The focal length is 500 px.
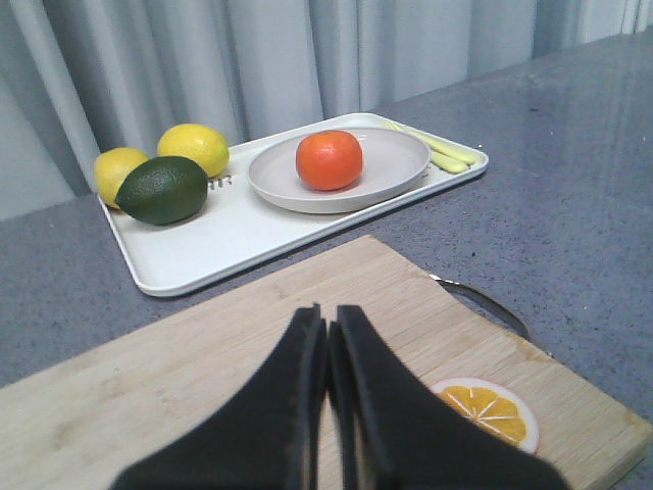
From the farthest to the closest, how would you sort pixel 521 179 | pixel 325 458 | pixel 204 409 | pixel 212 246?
pixel 521 179
pixel 212 246
pixel 204 409
pixel 325 458

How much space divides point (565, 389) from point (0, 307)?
1.364ft

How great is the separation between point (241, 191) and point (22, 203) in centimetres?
24.4

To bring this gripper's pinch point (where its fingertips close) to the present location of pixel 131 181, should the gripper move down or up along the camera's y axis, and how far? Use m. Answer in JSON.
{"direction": "up", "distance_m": 0.072}

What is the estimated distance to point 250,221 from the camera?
0.492m

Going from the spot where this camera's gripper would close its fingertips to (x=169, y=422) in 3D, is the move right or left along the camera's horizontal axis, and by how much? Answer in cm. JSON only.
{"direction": "left", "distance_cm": 8.5}

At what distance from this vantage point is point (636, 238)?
40.2 centimetres

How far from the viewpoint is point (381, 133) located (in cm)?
63.4

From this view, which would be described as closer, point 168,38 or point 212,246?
point 212,246

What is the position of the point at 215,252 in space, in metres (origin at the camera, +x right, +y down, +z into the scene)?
(-0.099, 0.025, 0.446)

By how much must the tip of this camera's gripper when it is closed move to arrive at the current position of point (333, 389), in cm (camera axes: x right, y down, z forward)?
(0.2, 0.2, -0.9)

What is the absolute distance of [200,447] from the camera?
6.0 cm

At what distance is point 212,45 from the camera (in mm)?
623

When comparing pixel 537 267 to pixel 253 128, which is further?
pixel 253 128

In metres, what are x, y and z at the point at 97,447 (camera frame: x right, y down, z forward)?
(-0.119, 0.116, 0.265)

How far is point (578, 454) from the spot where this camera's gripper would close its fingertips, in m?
0.175

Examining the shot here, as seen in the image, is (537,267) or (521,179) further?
(521,179)

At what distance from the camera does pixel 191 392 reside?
0.954ft

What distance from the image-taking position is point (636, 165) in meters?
0.517

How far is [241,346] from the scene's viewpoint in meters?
0.320

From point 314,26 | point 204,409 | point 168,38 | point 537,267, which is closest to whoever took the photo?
point 204,409

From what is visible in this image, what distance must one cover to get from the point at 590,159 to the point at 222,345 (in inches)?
17.17

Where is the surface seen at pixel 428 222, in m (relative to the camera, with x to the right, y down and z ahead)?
(0.092, -0.002, 0.460)

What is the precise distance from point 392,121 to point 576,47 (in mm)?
537

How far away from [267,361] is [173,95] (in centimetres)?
63.6

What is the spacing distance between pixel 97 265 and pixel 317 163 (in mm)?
221

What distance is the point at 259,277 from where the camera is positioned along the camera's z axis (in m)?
0.407
